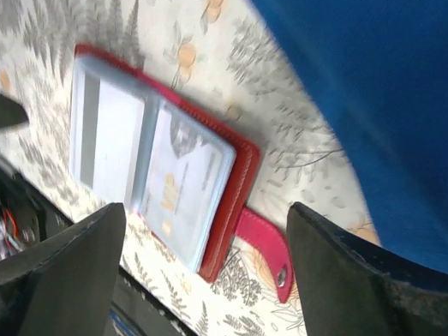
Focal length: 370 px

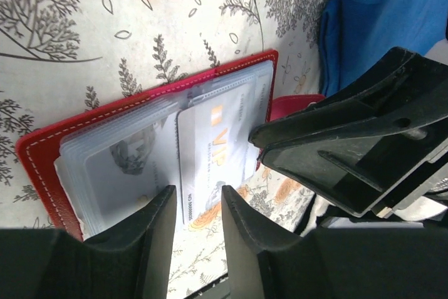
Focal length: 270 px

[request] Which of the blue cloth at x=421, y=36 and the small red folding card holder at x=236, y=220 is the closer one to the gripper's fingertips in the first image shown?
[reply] The small red folding card holder.
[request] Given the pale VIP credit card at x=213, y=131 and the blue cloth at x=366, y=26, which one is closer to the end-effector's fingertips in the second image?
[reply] The pale VIP credit card.
